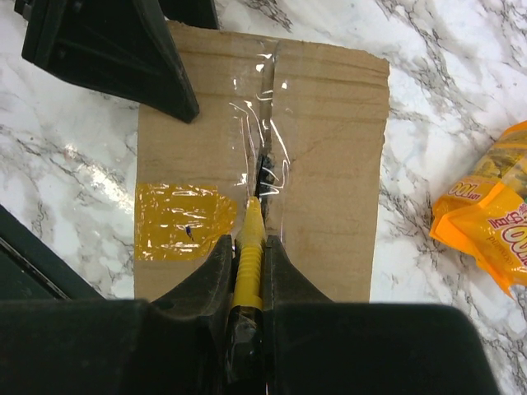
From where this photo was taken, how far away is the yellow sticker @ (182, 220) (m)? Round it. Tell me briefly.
The z-distance from the camera to the yellow sticker @ (182, 220) is 0.20 m.
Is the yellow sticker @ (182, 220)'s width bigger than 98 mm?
No
